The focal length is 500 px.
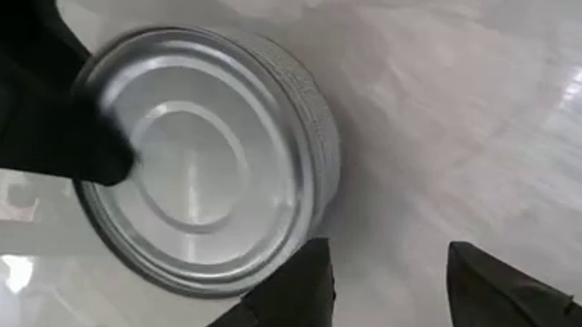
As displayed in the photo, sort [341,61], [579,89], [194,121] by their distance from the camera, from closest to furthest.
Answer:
[579,89]
[194,121]
[341,61]

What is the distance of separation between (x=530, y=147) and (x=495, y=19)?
0.043 m

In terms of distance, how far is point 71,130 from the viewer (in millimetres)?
158

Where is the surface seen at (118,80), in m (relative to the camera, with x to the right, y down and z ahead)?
(-0.056, -0.027, 0.169)

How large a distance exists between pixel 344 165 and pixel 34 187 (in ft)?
0.709

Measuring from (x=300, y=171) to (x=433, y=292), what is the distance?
57 millimetres

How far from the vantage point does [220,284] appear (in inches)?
6.38

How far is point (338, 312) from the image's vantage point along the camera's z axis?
0.170 metres

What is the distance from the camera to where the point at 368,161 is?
17.2 cm

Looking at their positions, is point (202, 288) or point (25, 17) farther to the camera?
point (25, 17)

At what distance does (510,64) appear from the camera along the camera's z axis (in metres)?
0.146

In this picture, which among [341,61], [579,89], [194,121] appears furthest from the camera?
[341,61]

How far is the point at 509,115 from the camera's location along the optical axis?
0.144 m

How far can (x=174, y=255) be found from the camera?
0.559 ft

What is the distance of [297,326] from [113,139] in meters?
0.118

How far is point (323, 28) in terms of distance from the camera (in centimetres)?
19.4

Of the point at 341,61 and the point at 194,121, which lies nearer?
the point at 194,121

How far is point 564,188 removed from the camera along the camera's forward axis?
13.2 cm

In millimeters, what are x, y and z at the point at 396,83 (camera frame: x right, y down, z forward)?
(37, -28, 170)

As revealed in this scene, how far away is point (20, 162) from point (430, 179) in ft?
0.413

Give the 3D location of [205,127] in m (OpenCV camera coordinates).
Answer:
(-0.026, -0.011, 0.159)

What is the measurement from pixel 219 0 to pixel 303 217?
0.131 m

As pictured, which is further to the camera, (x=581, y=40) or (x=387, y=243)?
(x=387, y=243)
